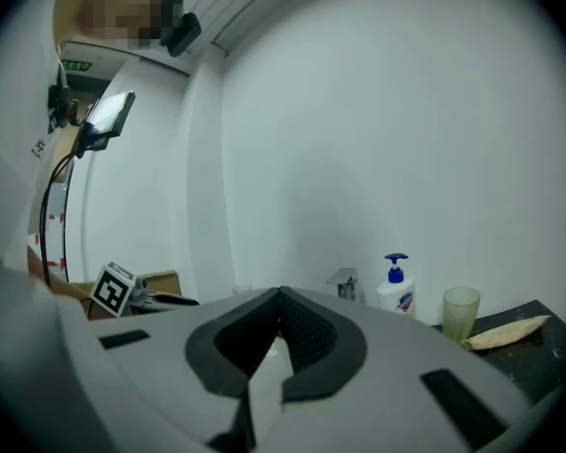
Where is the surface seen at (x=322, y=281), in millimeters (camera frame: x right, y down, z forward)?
(121, 172, 439)

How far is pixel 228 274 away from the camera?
0.663 metres

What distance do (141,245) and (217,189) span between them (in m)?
0.571

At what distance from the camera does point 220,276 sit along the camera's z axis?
633 mm

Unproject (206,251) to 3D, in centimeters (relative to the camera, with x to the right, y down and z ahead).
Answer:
(-33.7, 11.4, 60.8)

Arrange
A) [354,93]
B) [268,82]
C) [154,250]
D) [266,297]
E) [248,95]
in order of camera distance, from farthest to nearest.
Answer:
1. [154,250]
2. [248,95]
3. [268,82]
4. [354,93]
5. [266,297]

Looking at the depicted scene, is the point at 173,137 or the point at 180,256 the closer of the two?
the point at 180,256

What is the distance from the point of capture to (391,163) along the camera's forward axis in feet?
1.009

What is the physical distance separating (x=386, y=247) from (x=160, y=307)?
0.497m

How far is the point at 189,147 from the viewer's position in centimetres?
60.6

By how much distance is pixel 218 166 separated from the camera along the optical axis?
712 millimetres

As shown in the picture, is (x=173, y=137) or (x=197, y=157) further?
(x=173, y=137)

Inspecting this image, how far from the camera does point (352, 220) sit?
380 mm

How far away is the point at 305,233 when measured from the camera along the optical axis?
465 millimetres

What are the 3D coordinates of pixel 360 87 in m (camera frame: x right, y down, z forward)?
(0.244, -0.423, 0.318)

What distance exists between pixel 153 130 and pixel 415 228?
4.786 feet

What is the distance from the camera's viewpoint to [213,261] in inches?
24.51

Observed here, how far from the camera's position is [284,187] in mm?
505

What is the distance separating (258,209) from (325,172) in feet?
0.964

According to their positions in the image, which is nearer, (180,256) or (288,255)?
(288,255)

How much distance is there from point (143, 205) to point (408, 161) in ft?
3.977

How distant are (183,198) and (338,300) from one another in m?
0.725

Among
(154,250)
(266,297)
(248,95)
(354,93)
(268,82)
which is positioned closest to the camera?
(266,297)
